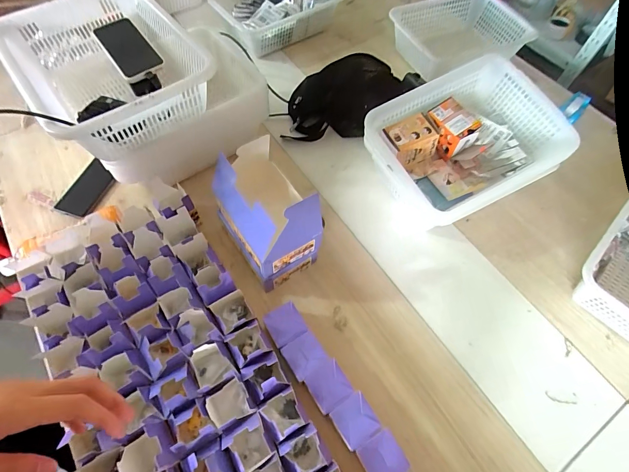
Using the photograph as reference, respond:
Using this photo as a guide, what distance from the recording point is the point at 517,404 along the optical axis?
599mm

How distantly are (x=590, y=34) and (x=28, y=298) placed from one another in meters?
1.848

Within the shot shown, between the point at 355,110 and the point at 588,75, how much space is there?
1119 mm

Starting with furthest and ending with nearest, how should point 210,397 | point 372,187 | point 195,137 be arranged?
point 372,187 → point 195,137 → point 210,397

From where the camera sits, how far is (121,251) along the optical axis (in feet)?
2.056

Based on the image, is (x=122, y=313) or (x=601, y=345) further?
(x=601, y=345)

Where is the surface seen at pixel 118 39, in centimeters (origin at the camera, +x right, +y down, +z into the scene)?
(-36.6, -36.6, 65.5)

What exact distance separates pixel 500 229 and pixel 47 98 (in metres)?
0.928

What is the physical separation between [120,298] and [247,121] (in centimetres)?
43.3

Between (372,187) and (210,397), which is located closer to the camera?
(210,397)

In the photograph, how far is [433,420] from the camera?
0.581 metres

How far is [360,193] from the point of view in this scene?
779 millimetres

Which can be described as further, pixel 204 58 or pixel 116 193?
pixel 116 193

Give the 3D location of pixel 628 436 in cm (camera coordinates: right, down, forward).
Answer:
(52.0, 33.1, 58.2)

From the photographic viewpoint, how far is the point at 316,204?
0.551m

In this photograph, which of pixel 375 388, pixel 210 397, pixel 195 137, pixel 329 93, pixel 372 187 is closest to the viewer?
pixel 210 397

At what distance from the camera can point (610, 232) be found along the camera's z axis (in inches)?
25.86

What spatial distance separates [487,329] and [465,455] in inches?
8.52

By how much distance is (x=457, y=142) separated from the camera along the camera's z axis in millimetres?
722

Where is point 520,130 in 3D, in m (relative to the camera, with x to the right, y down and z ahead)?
(0.456, -0.234, 0.779)

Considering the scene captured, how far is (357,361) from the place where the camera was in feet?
2.064

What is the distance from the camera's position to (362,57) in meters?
0.901

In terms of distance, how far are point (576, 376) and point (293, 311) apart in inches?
20.28
